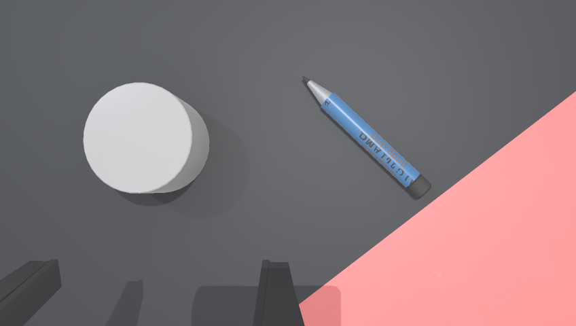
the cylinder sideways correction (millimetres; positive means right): -33
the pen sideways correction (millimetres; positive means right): 80
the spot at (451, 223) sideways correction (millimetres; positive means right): 125
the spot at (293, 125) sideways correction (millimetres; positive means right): 39
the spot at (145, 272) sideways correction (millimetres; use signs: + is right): -43
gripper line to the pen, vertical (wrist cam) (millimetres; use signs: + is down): -19
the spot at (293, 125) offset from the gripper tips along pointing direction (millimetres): 125
